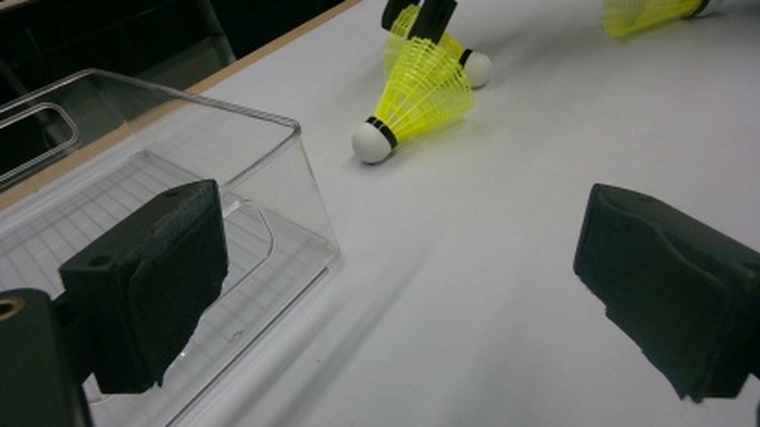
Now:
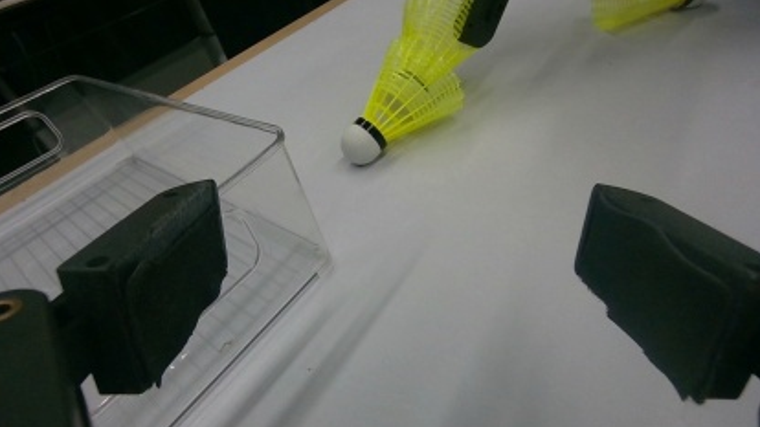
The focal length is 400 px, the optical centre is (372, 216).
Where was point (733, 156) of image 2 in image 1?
[743, 161]
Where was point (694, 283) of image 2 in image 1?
on the gripper
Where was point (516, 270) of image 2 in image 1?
[525, 268]
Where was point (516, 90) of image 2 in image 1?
[526, 93]
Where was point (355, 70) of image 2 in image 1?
[365, 71]
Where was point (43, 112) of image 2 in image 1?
[60, 105]
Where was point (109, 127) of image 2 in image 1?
[122, 121]
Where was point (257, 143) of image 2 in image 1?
[273, 137]
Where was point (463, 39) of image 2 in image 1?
moved
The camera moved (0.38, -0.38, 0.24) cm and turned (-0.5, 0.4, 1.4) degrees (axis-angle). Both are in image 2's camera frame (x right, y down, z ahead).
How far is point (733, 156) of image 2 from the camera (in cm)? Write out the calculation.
In image 1: (743, 161)
Lens distortion: small
Without the rotation = (743, 161) rotated by (0.5, -0.4, -1.4) degrees = (737, 149)
Parallax in y = 149 - 156 = -7 px, too small to triangulate
Depth ~ 20.7 cm
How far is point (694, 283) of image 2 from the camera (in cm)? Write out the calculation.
In image 1: it moves with the camera, so can't triangulate
Depth ~ 6.4 cm
